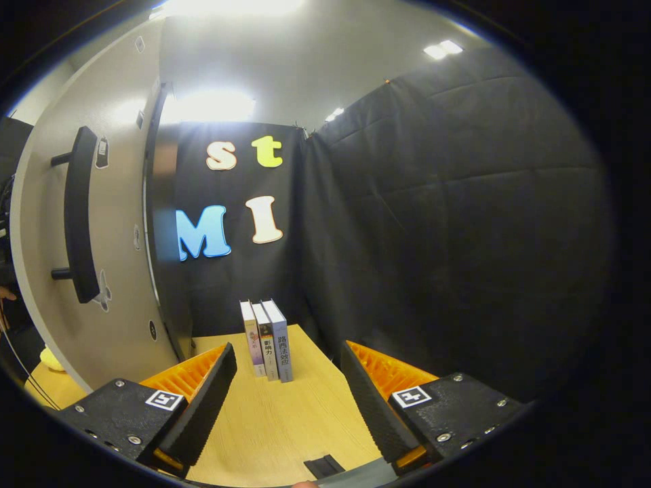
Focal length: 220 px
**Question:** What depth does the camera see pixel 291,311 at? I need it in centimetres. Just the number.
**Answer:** 113.1

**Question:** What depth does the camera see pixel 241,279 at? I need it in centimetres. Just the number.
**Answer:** 102.7

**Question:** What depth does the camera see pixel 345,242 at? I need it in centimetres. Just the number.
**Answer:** 105.2

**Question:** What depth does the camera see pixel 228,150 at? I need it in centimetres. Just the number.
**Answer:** 111.0

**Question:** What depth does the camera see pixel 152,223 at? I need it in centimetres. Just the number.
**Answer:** 31.7

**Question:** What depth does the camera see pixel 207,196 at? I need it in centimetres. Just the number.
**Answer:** 100.4

